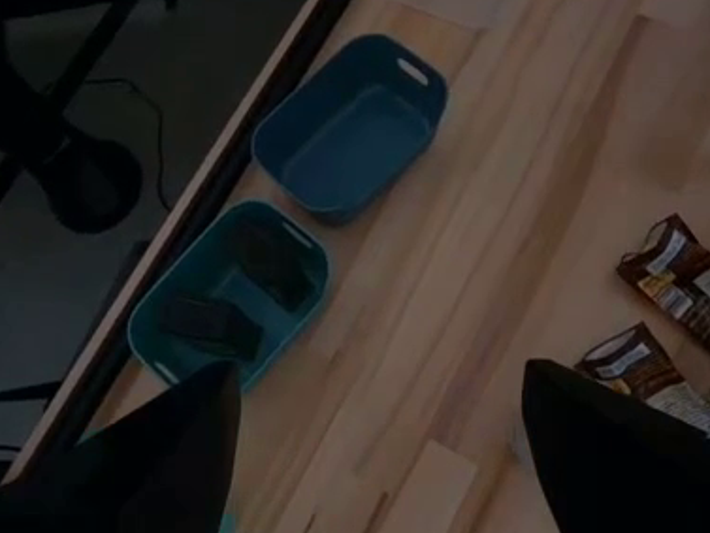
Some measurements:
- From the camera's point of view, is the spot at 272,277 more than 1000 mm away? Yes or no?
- No.
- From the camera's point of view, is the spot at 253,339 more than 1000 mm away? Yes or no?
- No.
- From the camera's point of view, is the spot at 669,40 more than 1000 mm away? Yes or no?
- No.
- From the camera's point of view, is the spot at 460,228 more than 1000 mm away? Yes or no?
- No.
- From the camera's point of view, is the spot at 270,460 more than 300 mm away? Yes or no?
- Yes.
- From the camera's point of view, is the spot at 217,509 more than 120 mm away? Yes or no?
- No.
